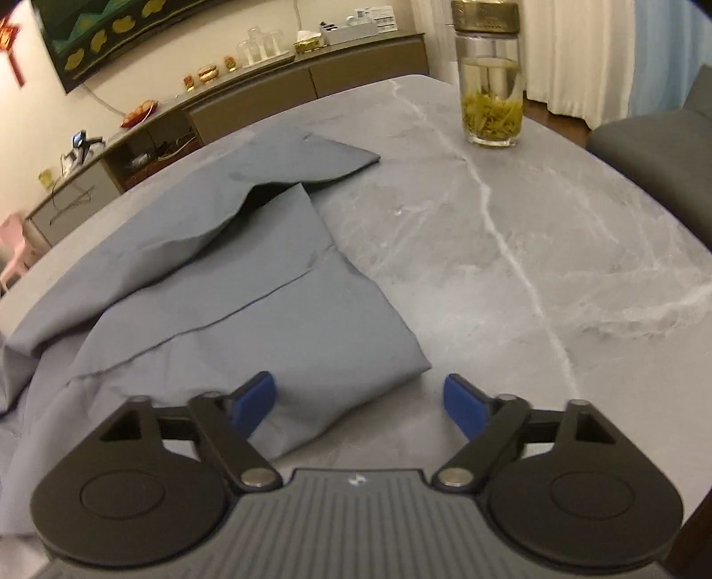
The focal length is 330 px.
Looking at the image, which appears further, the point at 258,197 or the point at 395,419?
the point at 258,197

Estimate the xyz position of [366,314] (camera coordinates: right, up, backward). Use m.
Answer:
(0.005, -0.004, -0.184)

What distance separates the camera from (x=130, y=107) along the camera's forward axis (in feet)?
4.108

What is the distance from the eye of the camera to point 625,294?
0.544 feet

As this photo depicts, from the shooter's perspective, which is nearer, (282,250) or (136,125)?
(282,250)

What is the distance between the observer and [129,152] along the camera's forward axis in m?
1.361

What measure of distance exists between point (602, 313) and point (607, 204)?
0.123 metres

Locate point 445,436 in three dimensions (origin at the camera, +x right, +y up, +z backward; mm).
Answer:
(41, -61, -146)

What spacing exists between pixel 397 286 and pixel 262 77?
59.02 inches

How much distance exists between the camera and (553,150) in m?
0.275

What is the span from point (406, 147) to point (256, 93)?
1.303 m

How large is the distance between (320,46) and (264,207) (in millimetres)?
1615

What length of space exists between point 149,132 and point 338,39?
3.584ft

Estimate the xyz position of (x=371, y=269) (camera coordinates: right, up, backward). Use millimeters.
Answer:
(8, 25, -221)

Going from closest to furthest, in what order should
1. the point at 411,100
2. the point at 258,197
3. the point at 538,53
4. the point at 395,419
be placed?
the point at 395,419, the point at 258,197, the point at 411,100, the point at 538,53

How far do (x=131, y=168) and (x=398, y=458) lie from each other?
6.058ft

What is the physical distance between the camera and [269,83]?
1.211 metres

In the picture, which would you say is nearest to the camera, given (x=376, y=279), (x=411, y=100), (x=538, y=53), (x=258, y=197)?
(x=376, y=279)

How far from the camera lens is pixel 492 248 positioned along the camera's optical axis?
0.690 ft

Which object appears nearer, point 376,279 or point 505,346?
point 505,346

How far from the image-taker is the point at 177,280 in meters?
0.239

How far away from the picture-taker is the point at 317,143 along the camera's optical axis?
0.345 m

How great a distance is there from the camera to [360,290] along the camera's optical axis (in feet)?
0.647
